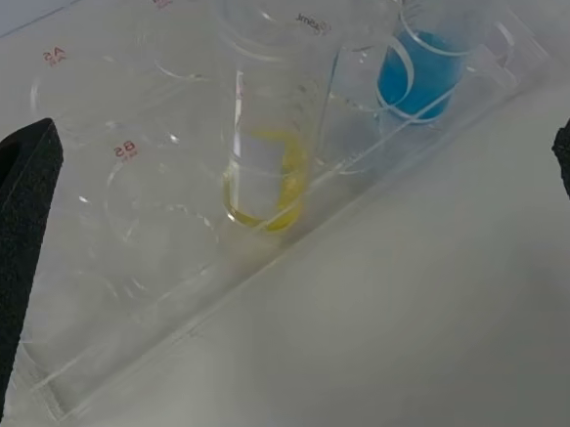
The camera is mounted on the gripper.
From where this photo was taken, how far away is the spot at (451, 387)? Report lengths in mm. Roughly is fine. Reply in plain English.
Answer: Judging by eye, the spot at (451, 387) is 239 millimetres from the camera.
What's the distance to the spot at (294, 386) from the camera position? Report lengths in mm. Roughly is fine. Reply in plain English.
Answer: The distance from the camera to the spot at (294, 386) comes out to 228 millimetres.
Okay, how far behind the spot at (240, 171) does the spot at (10, 426) sit? Report lengths in mm. Roughly is fine. Reply in plain English.
Answer: In this image, the spot at (10, 426) is behind the spot at (240, 171) by roughly 30 millimetres.
Estimate the real-world distance between the spot at (451, 387) and the spot at (444, 285). Report lengths in mm. Roughly is fine. Reply in plain English.
Answer: From the spot at (451, 387) to the spot at (444, 285) it is 37 millimetres.
Estimate the distance that separates the spot at (533, 381) and the spot at (167, 36). Report lengths in mm. Roughly is fine. Reply in plain English.
Answer: As the crow flies, the spot at (533, 381) to the spot at (167, 36) is 199 millimetres.
What's the range from the camera to the spot at (533, 381)? Report lengths in mm. Roughly is fine. Reply in plain English.
Answer: The spot at (533, 381) appears at a camera distance of 246 millimetres.
I want to know how far the spot at (167, 36) is from the camera. Report lengths in mm. Roughly is fine. Reply in plain English.
Answer: From the viewpoint of this photo, the spot at (167, 36) is 262 millimetres away.
If I'm looking through this camera, how far away is the spot at (444, 285)? Report lengths in mm. Roughly is fine. Reply in plain English.
Answer: The depth of the spot at (444, 285) is 251 millimetres.
